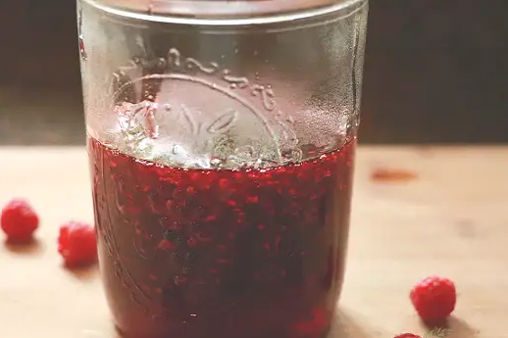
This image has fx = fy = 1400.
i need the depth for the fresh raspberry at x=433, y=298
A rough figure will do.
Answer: 0.49 m or so.
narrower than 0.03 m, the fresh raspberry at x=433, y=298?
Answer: Yes
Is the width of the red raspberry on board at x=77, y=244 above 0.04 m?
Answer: No
